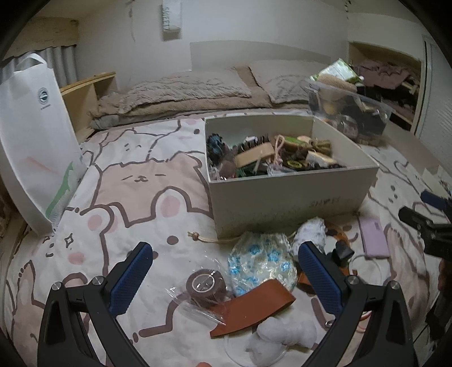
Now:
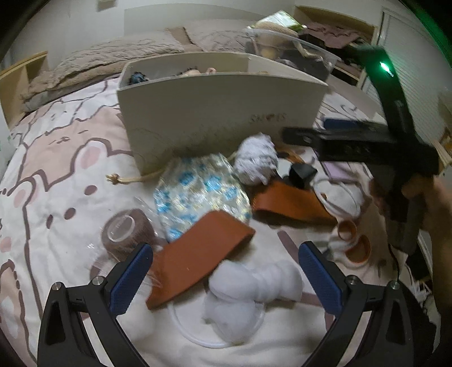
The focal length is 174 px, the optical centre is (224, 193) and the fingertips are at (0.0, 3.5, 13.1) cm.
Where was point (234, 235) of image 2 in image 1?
[281, 300]
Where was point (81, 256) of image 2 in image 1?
[162, 292]
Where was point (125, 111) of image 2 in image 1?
[215, 197]
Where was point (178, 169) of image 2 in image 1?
[249, 241]
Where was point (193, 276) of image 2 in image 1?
[247, 322]
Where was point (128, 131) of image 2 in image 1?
[215, 209]
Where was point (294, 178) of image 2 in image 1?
[335, 256]
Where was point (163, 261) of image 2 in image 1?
[229, 309]
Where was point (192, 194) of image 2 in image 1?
[257, 262]
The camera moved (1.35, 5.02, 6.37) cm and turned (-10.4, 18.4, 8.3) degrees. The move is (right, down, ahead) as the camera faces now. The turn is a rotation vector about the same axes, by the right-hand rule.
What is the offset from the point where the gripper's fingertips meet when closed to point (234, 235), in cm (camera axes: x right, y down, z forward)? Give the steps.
In image 1: (281, 300)
Lens distortion: too large to triangulate
Depth ≈ 12.9 cm
Right of the camera = (x − centre x) × depth / focal length = (234 − 224) × 12.9 / 174 = 0.7 cm
Down from the camera = (y − centre y) × depth / focal length = (235 − 193) × 12.9 / 174 = 3.1 cm
From the fingertips = (right, down, depth) − fingertips = (0.7, 3.1, 12.9) − (0.0, 3.5, 13.1) = (0.7, -0.4, -0.2) cm
Between the fingers? yes
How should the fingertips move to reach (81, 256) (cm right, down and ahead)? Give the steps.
In image 1: (162, 292)
Lens distortion: too large to triangulate
Depth ≈ 11.8 cm
Right of the camera ≈ -13.9 cm
Down from the camera ≈ 6.2 cm
From the fingertips = (right, down, depth) − fingertips = (-13.9, 6.2, 11.8) − (0.0, 3.5, 13.1) = (-13.9, 2.7, -1.3) cm
Between the fingers? no
